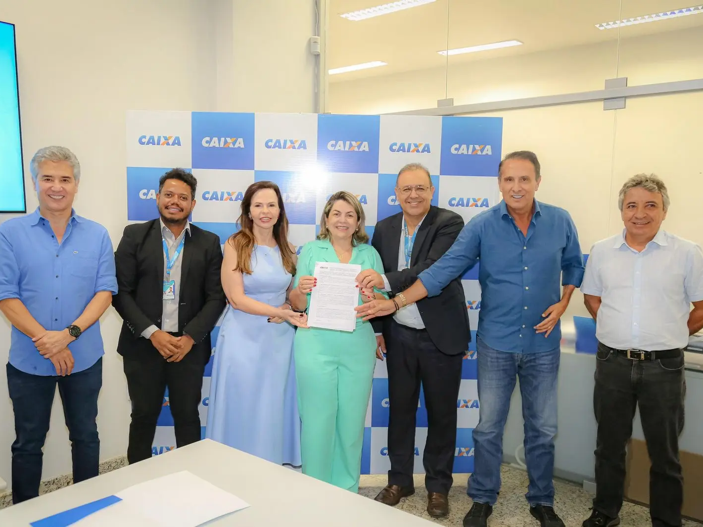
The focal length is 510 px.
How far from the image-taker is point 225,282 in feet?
9.81

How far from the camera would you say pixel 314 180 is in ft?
11.7

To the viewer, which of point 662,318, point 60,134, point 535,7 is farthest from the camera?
point 535,7

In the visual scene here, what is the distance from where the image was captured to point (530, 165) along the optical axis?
9.51 ft

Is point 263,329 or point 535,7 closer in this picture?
point 263,329

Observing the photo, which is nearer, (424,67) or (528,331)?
(528,331)

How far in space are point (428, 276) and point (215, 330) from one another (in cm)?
158

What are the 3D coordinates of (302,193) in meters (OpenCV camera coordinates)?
(-0.35, -0.50, 3.58)

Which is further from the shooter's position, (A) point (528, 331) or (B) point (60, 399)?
(B) point (60, 399)

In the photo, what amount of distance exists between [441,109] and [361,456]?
3.08 metres

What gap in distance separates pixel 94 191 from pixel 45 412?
1719mm

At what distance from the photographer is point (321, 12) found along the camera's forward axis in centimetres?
480

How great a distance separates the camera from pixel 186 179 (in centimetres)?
304

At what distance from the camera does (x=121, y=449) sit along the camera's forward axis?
398cm

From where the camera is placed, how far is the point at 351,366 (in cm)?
290

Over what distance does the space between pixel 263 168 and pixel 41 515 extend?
2602mm

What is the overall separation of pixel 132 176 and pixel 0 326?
1276 mm

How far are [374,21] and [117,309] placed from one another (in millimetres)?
3788

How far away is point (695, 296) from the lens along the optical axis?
2.74m

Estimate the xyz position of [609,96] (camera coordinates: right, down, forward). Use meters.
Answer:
(1.88, -1.22, 3.75)

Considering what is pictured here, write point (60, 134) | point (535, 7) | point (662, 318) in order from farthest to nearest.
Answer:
point (535, 7), point (60, 134), point (662, 318)

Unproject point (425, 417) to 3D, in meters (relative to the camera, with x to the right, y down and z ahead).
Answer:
(0.52, 1.09, 3.61)

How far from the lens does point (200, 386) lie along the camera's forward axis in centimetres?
306
